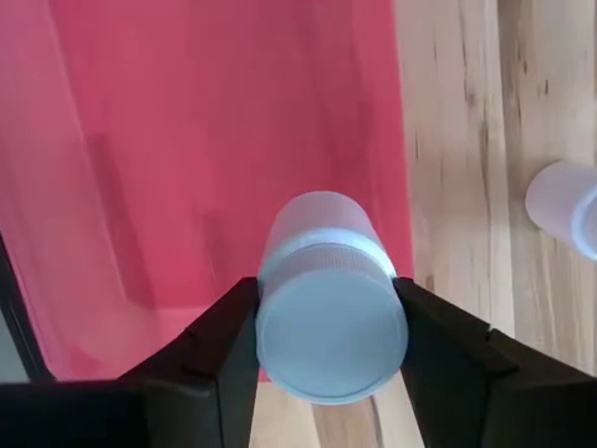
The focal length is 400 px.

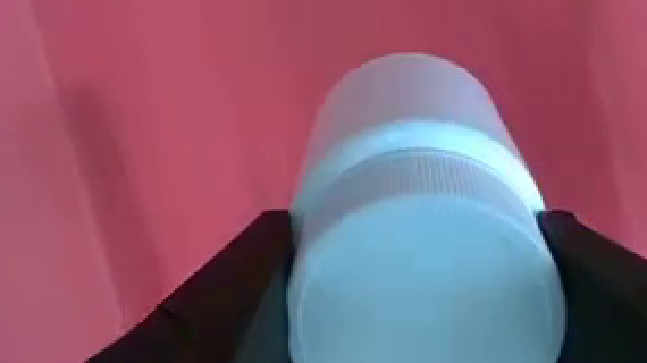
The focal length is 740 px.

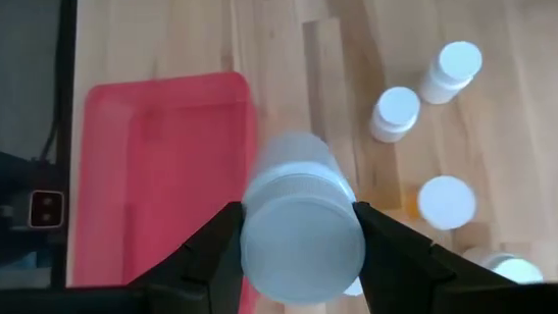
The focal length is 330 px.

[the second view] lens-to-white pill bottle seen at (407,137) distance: 10.0 centimetres
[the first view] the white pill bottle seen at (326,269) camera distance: 8.6 centimetres
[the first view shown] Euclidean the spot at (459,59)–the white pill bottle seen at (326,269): 17.2 centimetres
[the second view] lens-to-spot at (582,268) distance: 8.5 centimetres
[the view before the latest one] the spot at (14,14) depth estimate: 23.3 centimetres
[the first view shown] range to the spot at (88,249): 23.6 centimetres
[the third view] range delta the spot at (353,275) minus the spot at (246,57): -31.5 centimetres
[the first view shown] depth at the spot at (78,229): 23.0 centimetres
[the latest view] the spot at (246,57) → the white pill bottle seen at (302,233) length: 35.3 centimetres
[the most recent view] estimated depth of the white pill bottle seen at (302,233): 8.9 centimetres
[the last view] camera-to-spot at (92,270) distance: 34.7 centimetres
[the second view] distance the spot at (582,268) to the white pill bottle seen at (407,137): 2.9 centimetres
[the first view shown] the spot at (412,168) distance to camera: 22.5 centimetres
